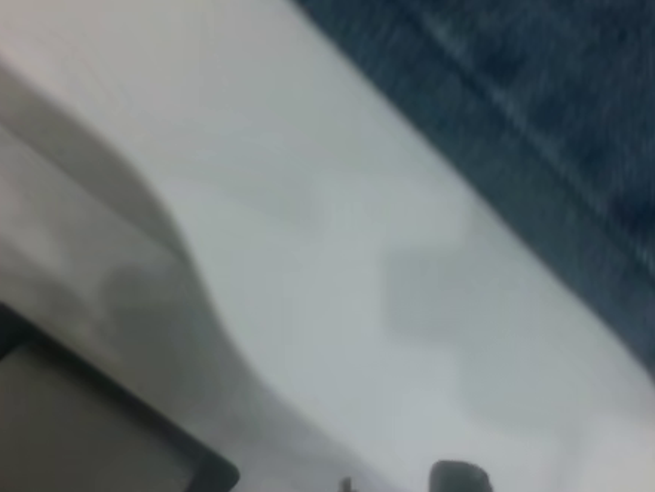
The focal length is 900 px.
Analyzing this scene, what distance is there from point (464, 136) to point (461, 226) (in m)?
0.021

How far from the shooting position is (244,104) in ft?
0.633

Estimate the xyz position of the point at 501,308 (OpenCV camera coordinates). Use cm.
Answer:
(3.9, 1.4, 20.3)

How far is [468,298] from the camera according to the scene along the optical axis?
0.202m

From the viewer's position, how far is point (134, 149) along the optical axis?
0.664 ft

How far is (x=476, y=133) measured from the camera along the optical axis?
188 mm

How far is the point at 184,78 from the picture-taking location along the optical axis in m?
0.194

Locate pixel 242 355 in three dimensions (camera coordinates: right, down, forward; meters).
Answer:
(-0.020, 0.027, 0.218)

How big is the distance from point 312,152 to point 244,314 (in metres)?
0.045

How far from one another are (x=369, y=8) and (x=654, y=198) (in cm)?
7.0

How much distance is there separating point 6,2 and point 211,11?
0.148 feet

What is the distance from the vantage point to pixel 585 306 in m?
0.200

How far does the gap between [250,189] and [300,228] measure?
14 millimetres

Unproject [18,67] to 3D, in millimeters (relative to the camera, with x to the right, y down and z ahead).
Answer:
(-67, -39, 201)

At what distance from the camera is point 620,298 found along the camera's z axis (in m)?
0.195

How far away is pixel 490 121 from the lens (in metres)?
0.187

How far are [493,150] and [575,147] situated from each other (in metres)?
0.016

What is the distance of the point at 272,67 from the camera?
0.189 m
